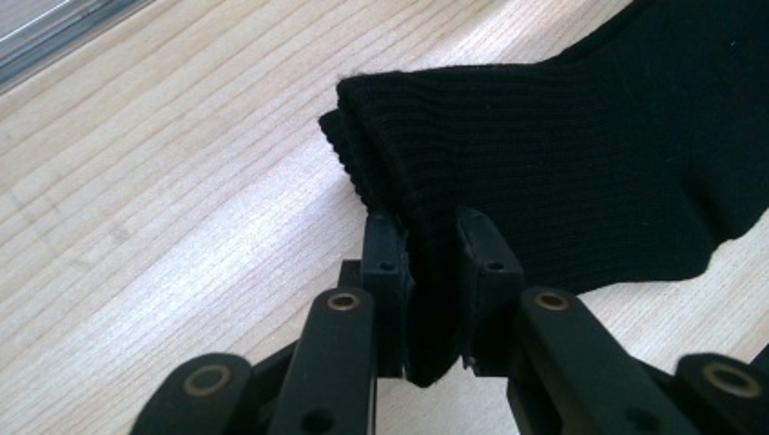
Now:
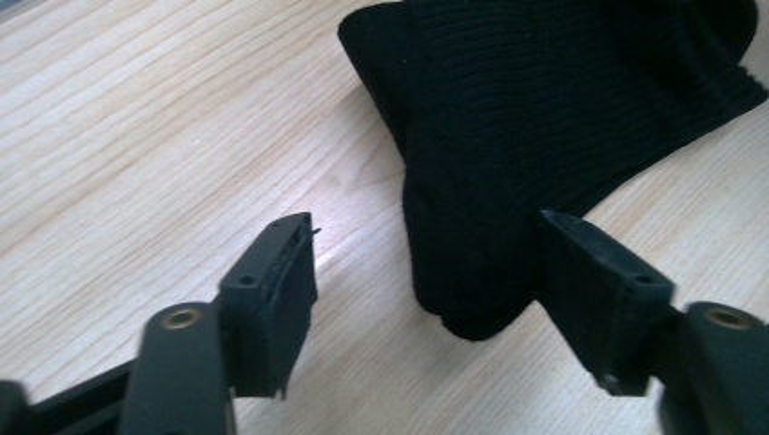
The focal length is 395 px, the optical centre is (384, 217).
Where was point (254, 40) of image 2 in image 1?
[380, 39]
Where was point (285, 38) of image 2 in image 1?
[408, 39]
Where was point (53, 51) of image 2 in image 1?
[193, 42]
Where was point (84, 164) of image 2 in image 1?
[236, 157]
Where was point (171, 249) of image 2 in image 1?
[320, 239]
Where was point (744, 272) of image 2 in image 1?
out of view
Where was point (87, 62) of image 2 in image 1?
[226, 55]
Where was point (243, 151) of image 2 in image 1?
hidden
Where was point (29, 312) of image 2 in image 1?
[209, 289]
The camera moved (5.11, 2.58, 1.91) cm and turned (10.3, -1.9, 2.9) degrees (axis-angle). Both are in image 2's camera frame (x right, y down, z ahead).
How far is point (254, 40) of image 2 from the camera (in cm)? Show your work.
Same point in image 1: (380, 39)
Lens distortion: small
Corrected for the turn = (380, 39) rotated by (-10.3, 1.9, -2.9) degrees = (386, 119)
Shift in x = 386 − 254 = 132 px
Pixels from centre = 386 − 384 = 2 px
Depth = (focal length × move right − pixels from centre × move ahead) / shift = (395 × 5.11 − 2 × 1.91) / 132 = (2018.45 − 3.82) / 132 = 2014.63 / 132 = 15.3 cm
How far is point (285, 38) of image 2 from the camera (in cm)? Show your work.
Same point in image 1: (408, 39)
Lens distortion: small
Corrected for the turn = (408, 39) rotated by (-10.3, 1.9, -2.9) degrees = (413, 117)
Shift in x = 413 − 285 = 128 px
Pixels from centre = 413 − 384 = 29 px
Depth = (focal length × move right − pixels from centre × move ahead) / shift = (395 × 5.11 − 29 × 1.91) / 128 = (2018.45 − 55.39) / 128 = 1963.06 / 128 = 15.3 cm
